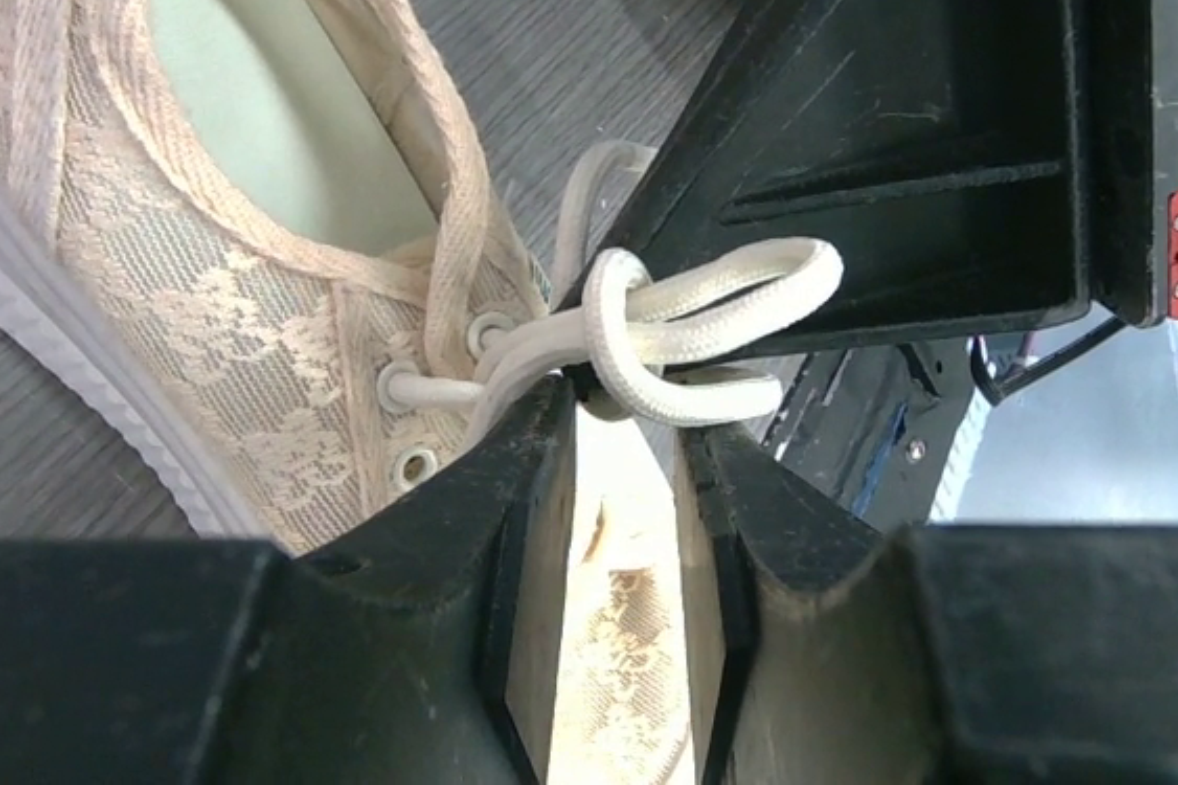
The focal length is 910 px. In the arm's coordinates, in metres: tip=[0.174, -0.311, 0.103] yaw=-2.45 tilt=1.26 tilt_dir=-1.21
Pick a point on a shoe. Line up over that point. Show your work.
Shoe: at (139, 105)
Going straight down, the gripper lands at: (350, 431)
Error right in the picture ≈ -0.073 m
Error up in the picture ≈ 0.032 m
Picture right, in the arm's axes = (cos(yaw), sin(yaw)) = (cos(-2.45), sin(-2.45)) = (-0.770, -0.638)
Picture up, in the arm's axes = (-sin(yaw), cos(yaw)) = (0.638, -0.770)
Move = error right × picture right + error up × picture up = -0.073 × (-0.770, -0.638) + 0.032 × (0.638, -0.770) = (0.077, 0.022) m
New position = tip + move = (0.174, -0.311) + (0.077, 0.022) = (0.251, -0.289) m
Distance to move = √(0.077² + 0.022²) = 0.080 m
Already lined up (within 0.02 m)? 0.080 ≥ 0.02, so no
